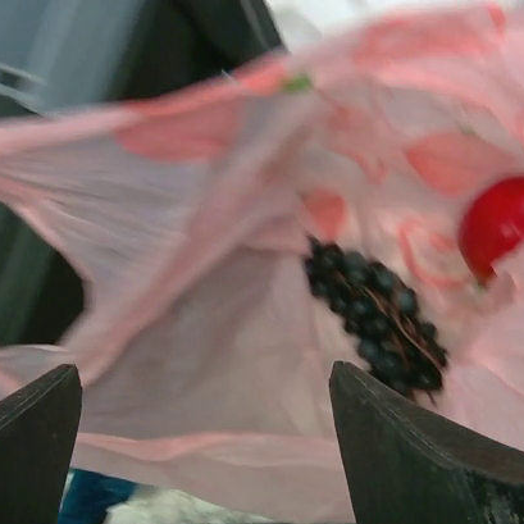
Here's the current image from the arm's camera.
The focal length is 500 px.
Input: After a top-bottom mirror of this image, would the part of the plastic bag at (180, 201) sit in the left or right half?
a. left
b. right
Output: a. left
Input: Which half of a mirrored copy of this photo contains the red apple, left or right?
a. left
b. right
Output: a. left
